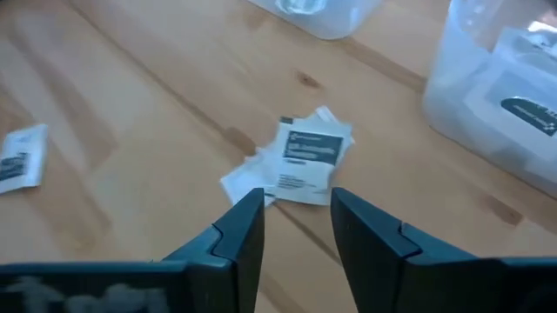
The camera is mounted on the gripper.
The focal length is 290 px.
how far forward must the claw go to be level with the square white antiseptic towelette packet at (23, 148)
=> 13.3 centimeters.
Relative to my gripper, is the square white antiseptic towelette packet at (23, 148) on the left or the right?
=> Left.
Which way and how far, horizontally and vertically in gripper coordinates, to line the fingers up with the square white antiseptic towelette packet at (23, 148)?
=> Left: 22.9 centimeters / down: 2.5 centimeters.
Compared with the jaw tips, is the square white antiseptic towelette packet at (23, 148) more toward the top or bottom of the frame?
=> Top.
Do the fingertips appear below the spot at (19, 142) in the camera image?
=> Yes.
